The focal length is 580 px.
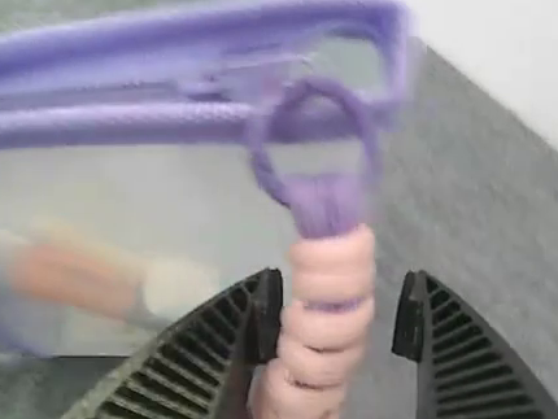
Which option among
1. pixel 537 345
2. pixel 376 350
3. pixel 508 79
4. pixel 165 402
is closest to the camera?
pixel 165 402

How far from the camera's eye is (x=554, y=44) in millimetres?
433

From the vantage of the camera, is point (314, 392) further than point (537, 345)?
No

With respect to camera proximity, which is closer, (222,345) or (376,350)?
(222,345)

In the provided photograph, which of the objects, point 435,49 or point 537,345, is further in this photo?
point 435,49

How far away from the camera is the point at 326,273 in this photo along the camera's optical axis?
0.11m

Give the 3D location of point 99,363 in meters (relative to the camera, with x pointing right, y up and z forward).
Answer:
(-0.082, -0.071, 0.284)

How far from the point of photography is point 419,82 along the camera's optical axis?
464 mm

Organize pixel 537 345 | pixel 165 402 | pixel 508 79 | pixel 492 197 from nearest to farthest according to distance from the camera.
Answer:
pixel 165 402 < pixel 537 345 < pixel 492 197 < pixel 508 79

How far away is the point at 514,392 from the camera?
88mm

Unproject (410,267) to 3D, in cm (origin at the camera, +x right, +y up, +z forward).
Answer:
(8.3, -3.7, 36.7)

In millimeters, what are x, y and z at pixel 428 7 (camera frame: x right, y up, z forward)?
(125, 170, 475)

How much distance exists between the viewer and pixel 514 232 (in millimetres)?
410

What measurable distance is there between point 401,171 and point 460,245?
6.5 cm

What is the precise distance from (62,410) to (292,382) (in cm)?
19.3

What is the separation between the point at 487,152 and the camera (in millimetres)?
446

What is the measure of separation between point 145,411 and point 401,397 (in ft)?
0.85

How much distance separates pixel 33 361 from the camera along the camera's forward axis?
276mm

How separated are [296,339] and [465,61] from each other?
0.43 m

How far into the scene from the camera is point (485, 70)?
18.80 inches

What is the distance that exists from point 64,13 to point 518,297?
34.7cm

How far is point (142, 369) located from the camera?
9.7 cm
